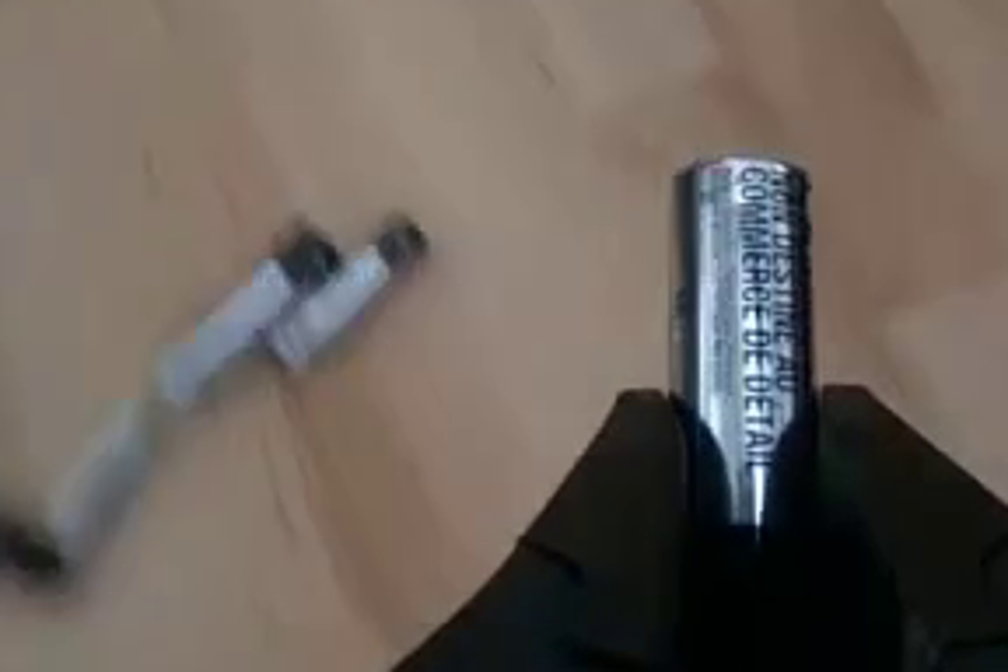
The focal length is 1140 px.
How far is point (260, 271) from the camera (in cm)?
25.7
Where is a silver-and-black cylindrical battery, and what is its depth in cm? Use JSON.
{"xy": [740, 194], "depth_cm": 10.6}
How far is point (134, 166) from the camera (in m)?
0.275
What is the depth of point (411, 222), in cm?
27.1
